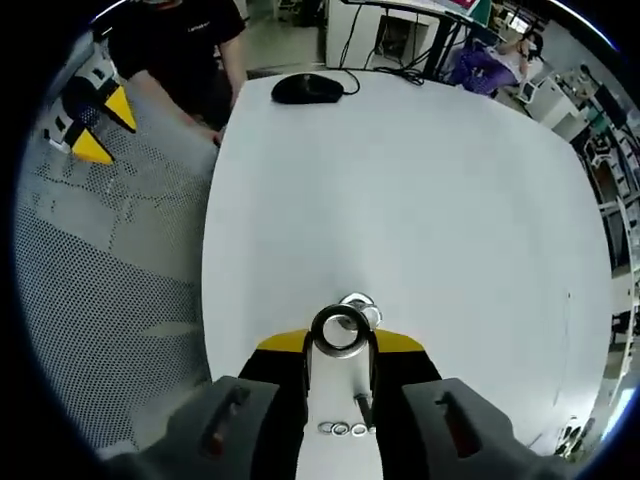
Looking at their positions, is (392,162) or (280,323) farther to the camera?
(392,162)

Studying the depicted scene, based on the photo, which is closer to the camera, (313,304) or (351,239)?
(313,304)

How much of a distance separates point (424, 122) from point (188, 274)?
0.41 m

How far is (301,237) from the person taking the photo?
0.720 ft

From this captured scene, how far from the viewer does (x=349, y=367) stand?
0.598ft

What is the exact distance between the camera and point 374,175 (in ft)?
0.80

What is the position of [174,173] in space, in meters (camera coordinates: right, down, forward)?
(-0.201, -0.085, 0.205)

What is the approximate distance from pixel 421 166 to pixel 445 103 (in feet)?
0.66

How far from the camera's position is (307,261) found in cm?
21.2

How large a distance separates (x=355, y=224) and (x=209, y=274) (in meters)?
0.17

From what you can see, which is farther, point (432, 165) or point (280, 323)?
point (432, 165)

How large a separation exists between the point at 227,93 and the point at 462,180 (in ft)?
2.85

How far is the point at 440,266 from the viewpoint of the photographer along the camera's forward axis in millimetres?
213

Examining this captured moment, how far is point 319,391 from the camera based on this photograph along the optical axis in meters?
0.17

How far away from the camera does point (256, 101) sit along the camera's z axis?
288 millimetres

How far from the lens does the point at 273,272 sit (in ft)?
0.68

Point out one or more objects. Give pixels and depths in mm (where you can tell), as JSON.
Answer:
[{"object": "washer", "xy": [342, 329], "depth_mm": 193}, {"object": "threaded stud", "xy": [358, 307]}]

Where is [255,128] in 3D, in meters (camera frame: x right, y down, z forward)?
(-0.112, -0.164, 0.266)
